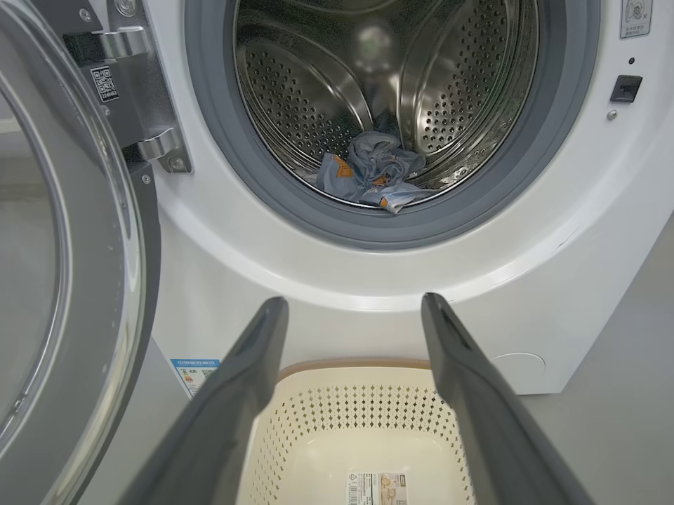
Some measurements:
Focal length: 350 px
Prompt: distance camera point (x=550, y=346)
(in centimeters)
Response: The depth is 42.5 cm.

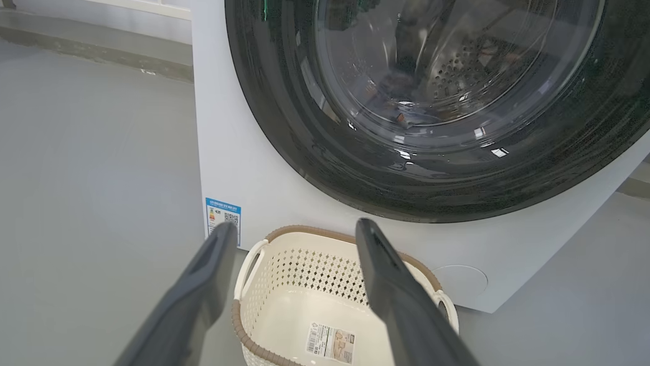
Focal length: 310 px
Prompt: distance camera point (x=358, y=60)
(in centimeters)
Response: The depth is 36.0 cm.

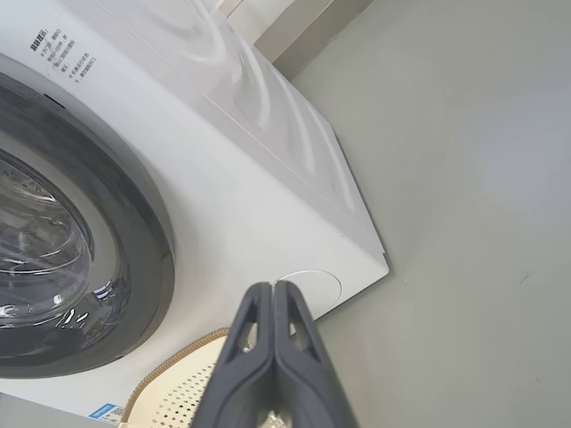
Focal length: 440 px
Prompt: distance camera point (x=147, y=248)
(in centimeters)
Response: The depth is 43.0 cm.

